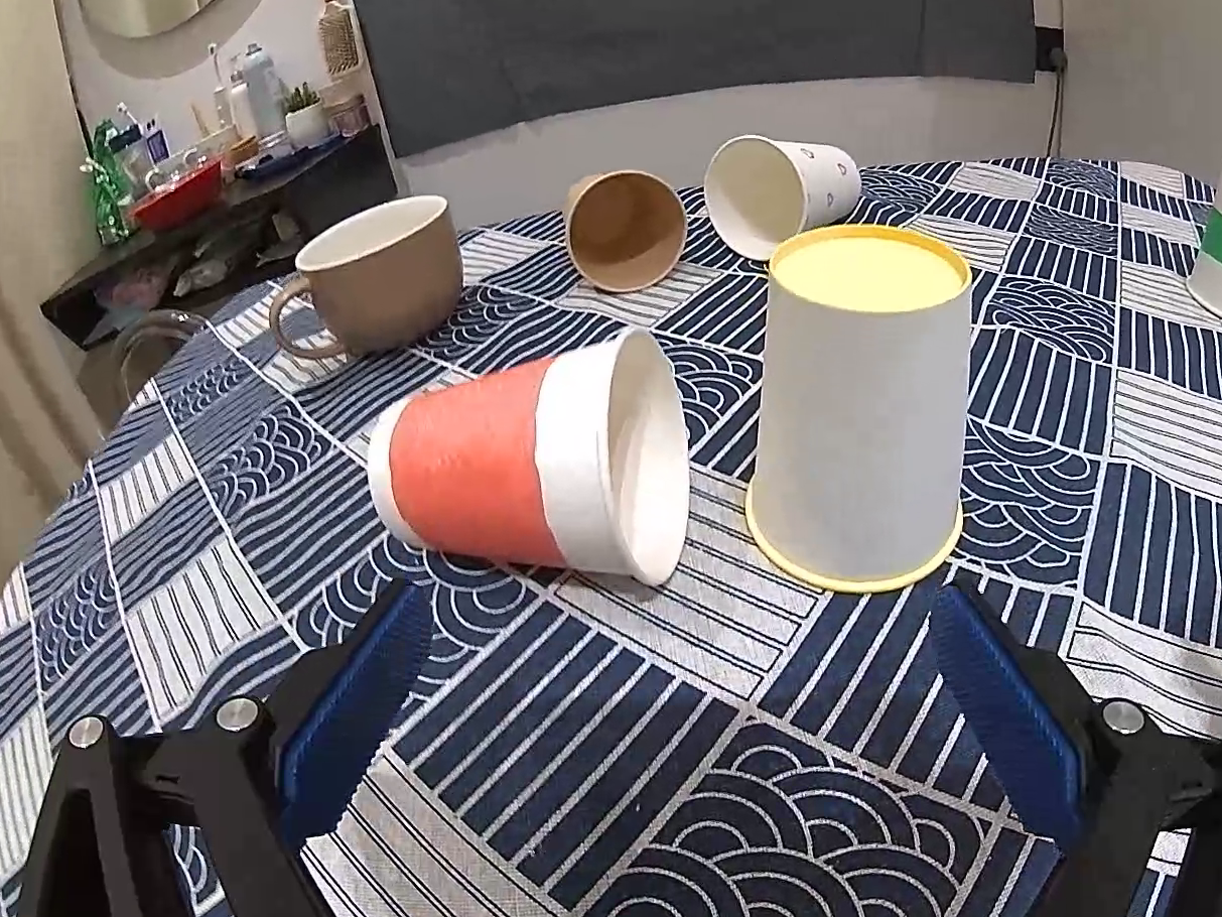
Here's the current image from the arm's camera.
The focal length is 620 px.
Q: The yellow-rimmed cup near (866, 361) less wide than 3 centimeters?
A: no
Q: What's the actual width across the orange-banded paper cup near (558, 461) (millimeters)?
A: roughly 60 millimeters
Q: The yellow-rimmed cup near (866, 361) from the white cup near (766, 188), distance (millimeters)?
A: roughly 244 millimeters
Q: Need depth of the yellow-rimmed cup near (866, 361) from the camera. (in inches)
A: roughly 5.6 inches
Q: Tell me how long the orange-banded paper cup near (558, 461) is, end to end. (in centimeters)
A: roughly 10.6 centimeters
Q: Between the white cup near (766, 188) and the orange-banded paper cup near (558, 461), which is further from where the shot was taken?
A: the white cup
